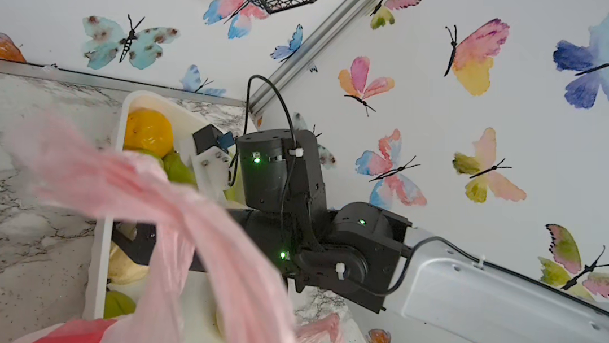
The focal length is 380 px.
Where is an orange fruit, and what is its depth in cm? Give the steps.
Location: (148, 134)
Edge pixels: (126, 128), (173, 136)
Size in pixels = sqrt((173 - 126)^2 + (136 - 128)^2) = 48 px
True size: about 5.9 cm
Depth = focal length * true size / size in pixels = 380 * 5.9 / 48 = 46.7 cm
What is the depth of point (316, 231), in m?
0.297
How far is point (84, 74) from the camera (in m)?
0.564
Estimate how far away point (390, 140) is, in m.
0.748
